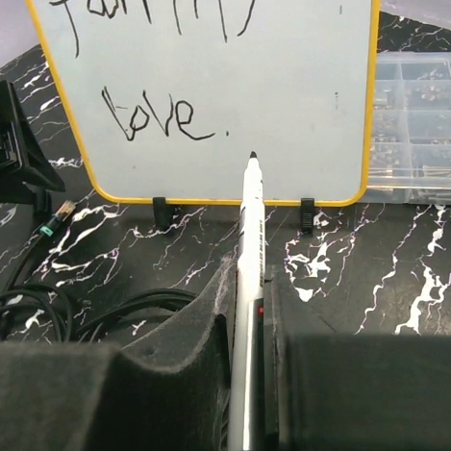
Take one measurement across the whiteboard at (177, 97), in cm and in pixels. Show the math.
Actual size ≈ 27.3 cm
Endpoints: (62, 97), (370, 97)
Size in the image = 370 - 62 = 308 px
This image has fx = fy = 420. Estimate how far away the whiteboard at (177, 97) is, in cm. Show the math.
Depth = focal length * actual size / size in the image = 420 * 27.3 / 308 = 37.2 cm
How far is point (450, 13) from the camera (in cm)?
58.7
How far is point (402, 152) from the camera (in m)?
0.410
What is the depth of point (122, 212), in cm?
45.5
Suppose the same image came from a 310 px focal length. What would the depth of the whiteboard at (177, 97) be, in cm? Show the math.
Depth = focal length * actual size / size in the image = 310 * 27.3 / 308 = 27.5 cm
